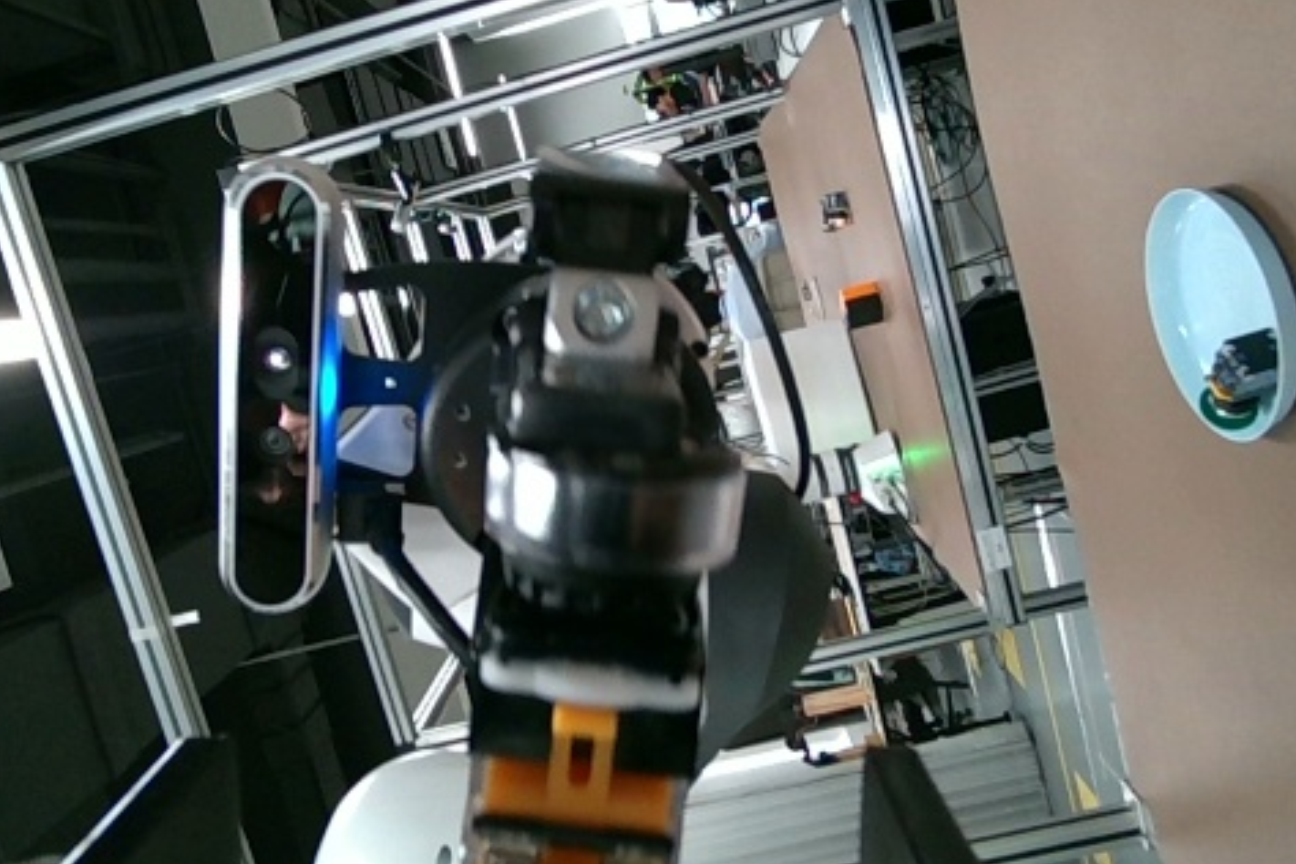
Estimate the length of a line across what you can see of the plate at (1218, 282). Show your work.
True span ≈ 17.6 cm
Edges: (1194, 191), (1256, 437)
Span in the image = √((1256 - 1194)² + (437 - 191)²) = 254 px
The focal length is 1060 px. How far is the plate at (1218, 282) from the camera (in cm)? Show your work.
Depth = focal length · true span / span in the image = 1060 · 17.6 / 254 = 73.4 cm
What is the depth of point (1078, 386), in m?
1.13
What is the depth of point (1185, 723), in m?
1.06
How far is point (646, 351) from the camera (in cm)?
20.7
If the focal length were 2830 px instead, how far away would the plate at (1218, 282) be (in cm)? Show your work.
Depth = focal length · true span / span in the image = 2830 · 17.6 / 254 = 196.1 cm
